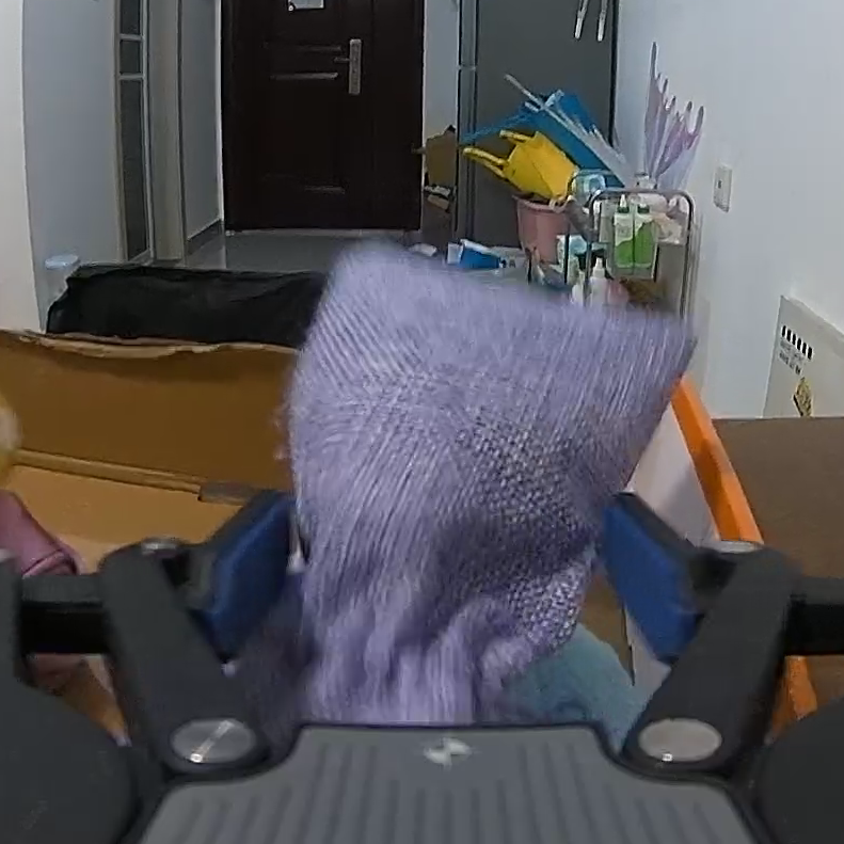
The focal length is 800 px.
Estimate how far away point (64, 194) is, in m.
2.644
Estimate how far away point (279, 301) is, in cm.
108.1
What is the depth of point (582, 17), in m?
2.636
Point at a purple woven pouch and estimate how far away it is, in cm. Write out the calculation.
Pixel: (468, 425)
Opposite edges: (293, 471), (594, 546)
Size in the image = √((594 - 293)² + (546 - 471)²) = 310 px
Actual size ≈ 5.0 cm
Depth = focal length · actual size / size in the image = 800 · 5.0 / 310 = 12.9 cm
